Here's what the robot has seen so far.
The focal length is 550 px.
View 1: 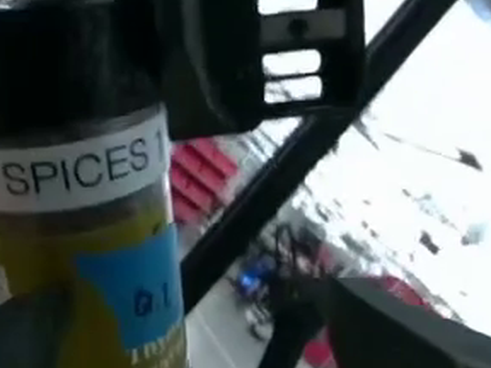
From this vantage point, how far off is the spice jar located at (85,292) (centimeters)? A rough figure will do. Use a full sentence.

The distance from the camera to the spice jar located at (85,292) is 10 cm.

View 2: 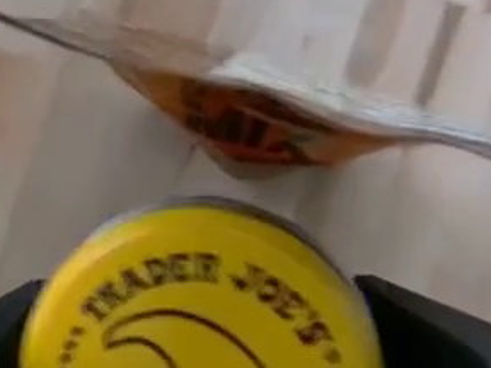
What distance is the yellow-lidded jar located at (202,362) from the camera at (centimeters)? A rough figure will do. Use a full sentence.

The yellow-lidded jar located at (202,362) lies at roughly 7 cm from the camera.

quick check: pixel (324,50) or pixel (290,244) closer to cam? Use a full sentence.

Of the two, pixel (324,50) and pixel (290,244), the one nearest the camera is pixel (290,244).

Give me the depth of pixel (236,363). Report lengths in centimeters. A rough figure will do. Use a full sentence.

Pixel (236,363) sits 7 cm from the camera.

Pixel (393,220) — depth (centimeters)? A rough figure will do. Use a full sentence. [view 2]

The image puts pixel (393,220) at a depth of 18 cm.

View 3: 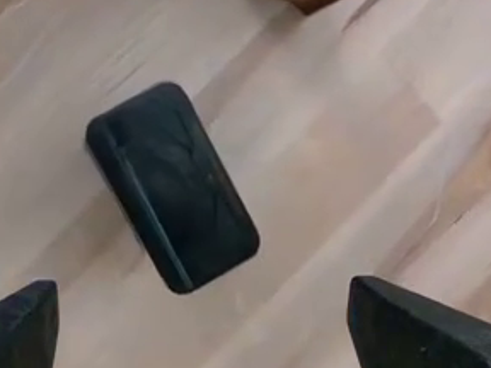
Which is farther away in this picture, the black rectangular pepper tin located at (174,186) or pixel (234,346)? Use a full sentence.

Of the pair the black rectangular pepper tin located at (174,186) and pixel (234,346), the one farther out is pixel (234,346).

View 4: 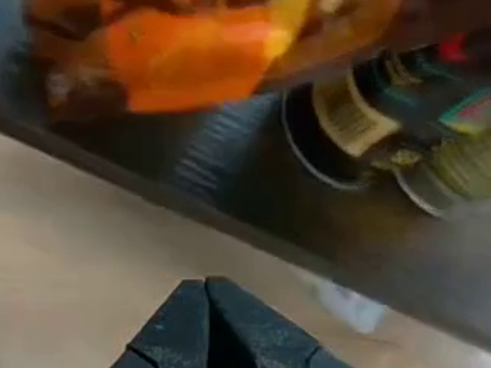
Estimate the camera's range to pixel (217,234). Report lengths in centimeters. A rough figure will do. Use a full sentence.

Pixel (217,234) lies at roughly 32 cm from the camera.

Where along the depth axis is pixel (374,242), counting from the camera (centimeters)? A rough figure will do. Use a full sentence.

The depth of pixel (374,242) is 22 cm.

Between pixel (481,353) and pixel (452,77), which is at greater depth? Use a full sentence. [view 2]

Of pixel (481,353) and pixel (452,77), the one with the larger depth is pixel (452,77).

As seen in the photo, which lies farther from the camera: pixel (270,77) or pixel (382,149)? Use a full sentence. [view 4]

Comparing pixel (270,77) with pixel (382,149), the object at greater depth is pixel (382,149).

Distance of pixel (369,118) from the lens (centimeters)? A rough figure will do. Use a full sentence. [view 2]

In camera coordinates, pixel (369,118) has a depth of 18 cm.

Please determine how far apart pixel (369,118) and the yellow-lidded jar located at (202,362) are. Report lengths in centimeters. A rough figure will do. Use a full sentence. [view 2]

In the real scene, pixel (369,118) and the yellow-lidded jar located at (202,362) are separated by 13 cm, point to point.

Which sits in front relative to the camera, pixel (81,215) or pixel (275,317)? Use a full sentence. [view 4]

Of pixel (81,215) and pixel (275,317), the camera is closer to pixel (275,317).

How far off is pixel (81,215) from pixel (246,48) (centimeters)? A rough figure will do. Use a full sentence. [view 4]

The estimated distance from pixel (81,215) to pixel (246,48) is 18 cm.

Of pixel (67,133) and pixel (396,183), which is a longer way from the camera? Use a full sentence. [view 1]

Between pixel (67,133) and pixel (396,183), the one lying at greater depth is pixel (396,183).

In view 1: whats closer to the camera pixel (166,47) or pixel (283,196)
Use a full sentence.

In the comparison between pixel (166,47) and pixel (283,196), the closer to the camera is pixel (166,47).

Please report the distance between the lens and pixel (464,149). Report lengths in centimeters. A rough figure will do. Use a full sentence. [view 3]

Measured from the camera, pixel (464,149) is 28 cm away.

